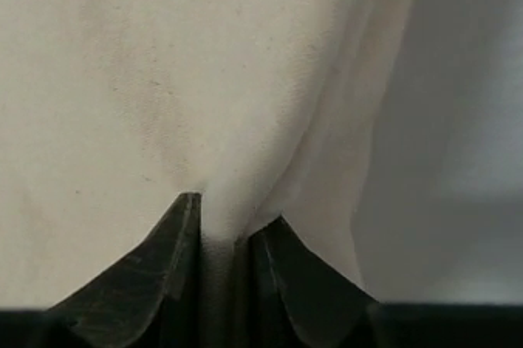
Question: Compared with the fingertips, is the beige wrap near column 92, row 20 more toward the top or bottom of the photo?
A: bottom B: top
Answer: B

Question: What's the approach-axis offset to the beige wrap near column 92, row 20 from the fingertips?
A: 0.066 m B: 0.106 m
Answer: A

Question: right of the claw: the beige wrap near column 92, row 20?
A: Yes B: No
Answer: B

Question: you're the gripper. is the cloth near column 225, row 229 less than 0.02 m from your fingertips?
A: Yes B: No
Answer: B

